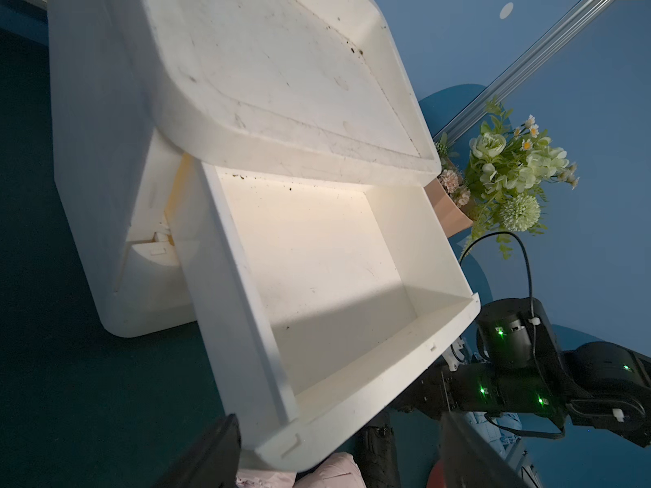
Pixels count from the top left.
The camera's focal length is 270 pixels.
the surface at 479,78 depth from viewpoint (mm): 629
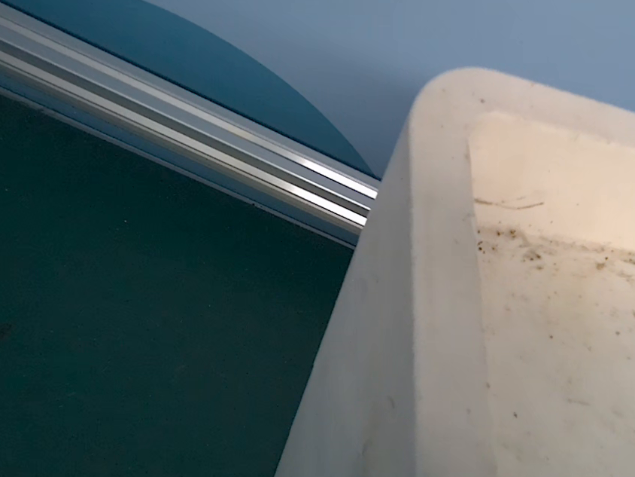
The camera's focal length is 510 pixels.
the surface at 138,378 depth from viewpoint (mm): 350
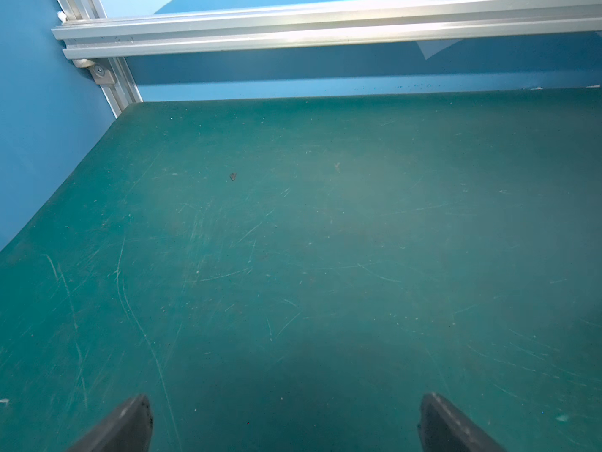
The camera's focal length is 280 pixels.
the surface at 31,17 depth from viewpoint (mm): 287
